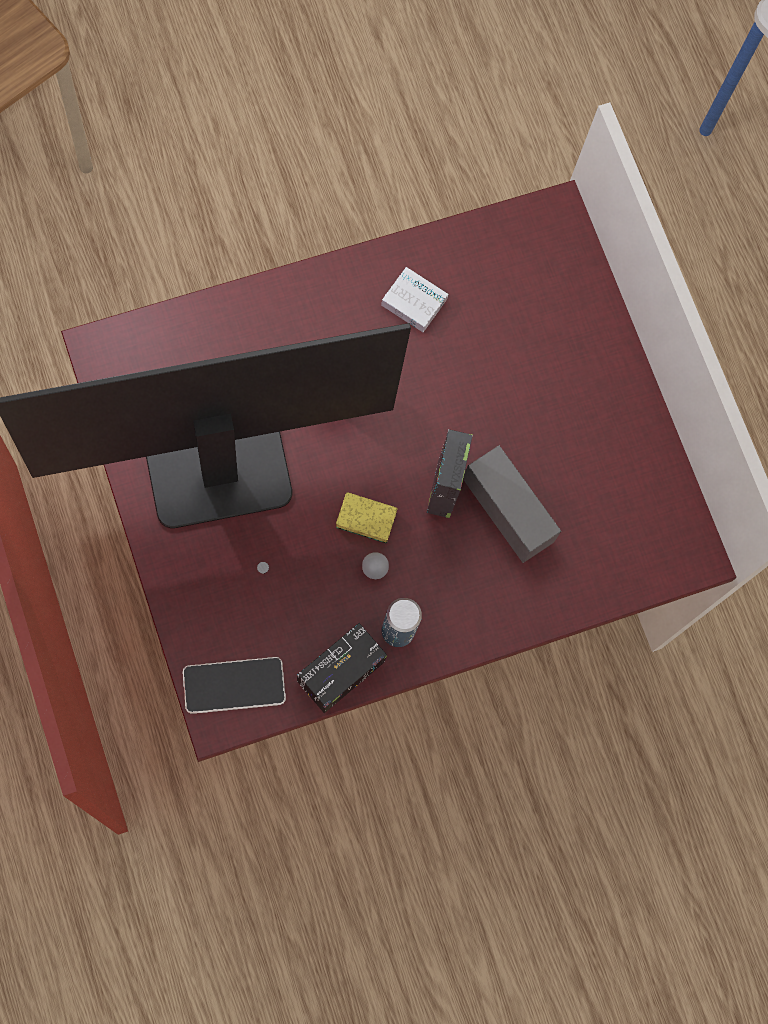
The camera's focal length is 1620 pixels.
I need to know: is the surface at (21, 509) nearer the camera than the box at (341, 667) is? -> No.
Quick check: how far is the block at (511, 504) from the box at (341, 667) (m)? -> 0.37
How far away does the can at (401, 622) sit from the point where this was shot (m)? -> 2.43
